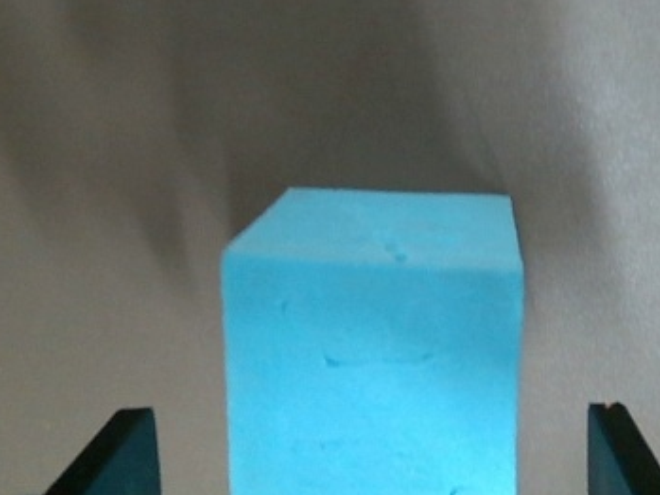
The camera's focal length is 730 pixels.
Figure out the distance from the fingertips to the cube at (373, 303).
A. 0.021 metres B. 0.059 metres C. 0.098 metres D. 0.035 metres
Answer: D
